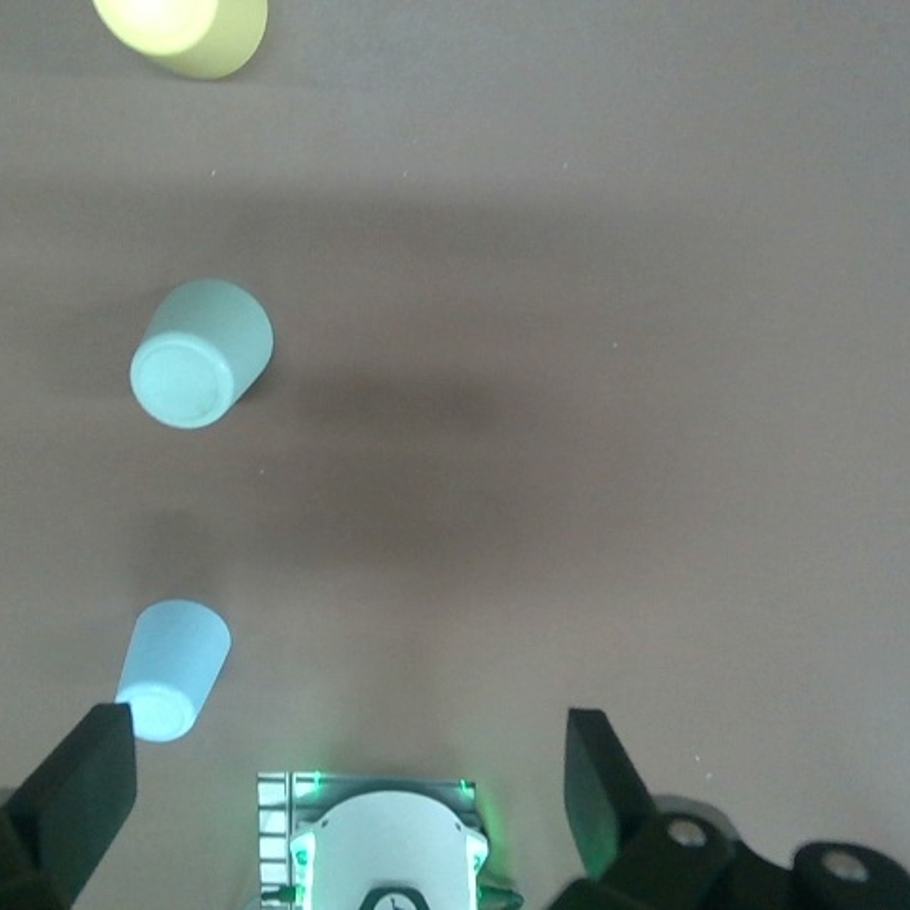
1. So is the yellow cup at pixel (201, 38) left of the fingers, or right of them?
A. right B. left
B
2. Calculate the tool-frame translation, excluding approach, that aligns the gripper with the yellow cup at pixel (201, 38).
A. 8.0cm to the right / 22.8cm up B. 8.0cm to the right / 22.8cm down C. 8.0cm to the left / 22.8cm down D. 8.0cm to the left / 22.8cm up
D
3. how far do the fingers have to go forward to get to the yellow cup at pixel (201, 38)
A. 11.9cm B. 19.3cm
B
